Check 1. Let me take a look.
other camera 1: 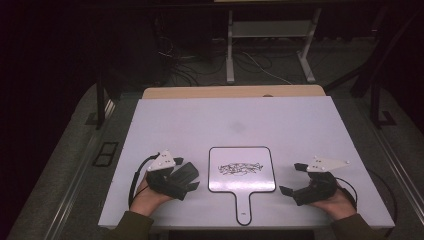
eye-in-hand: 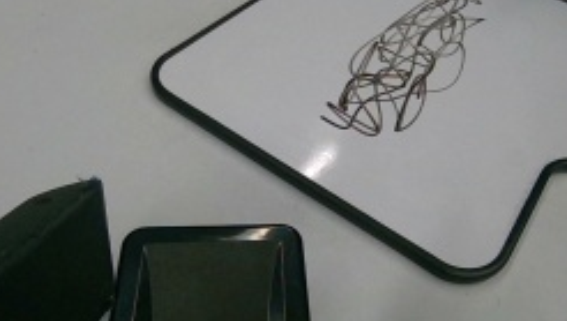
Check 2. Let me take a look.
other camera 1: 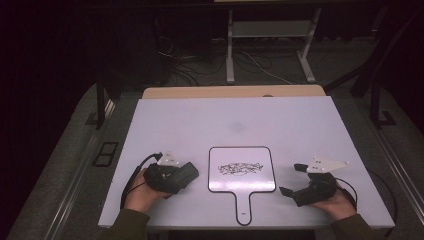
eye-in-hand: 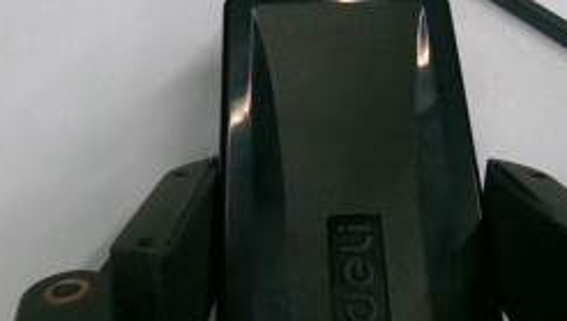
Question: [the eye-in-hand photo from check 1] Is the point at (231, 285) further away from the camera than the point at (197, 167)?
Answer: no

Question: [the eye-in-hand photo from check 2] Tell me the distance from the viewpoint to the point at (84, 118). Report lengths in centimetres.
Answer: 13.2 centimeters

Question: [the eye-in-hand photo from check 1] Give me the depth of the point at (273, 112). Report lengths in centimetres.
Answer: 20.8 centimeters

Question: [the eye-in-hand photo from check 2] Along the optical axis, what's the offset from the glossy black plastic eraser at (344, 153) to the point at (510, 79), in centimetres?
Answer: 4.7 centimeters

